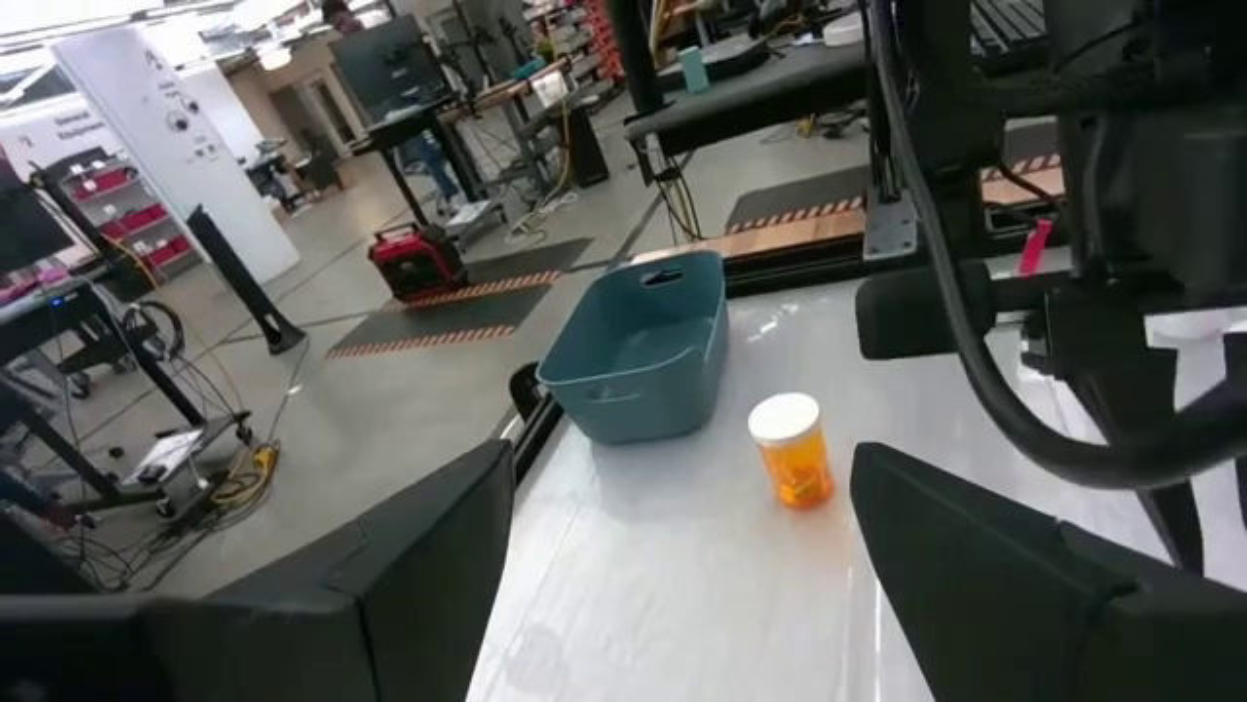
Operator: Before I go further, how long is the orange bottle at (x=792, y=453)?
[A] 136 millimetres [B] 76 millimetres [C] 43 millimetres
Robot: B
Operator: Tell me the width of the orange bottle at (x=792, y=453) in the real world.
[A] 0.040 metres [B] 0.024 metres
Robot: A
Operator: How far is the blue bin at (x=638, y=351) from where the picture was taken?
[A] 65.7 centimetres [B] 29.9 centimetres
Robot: A
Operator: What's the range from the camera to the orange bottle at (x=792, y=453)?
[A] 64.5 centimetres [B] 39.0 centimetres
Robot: B
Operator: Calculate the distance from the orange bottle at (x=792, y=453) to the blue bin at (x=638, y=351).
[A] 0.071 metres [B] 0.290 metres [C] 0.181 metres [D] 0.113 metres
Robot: B
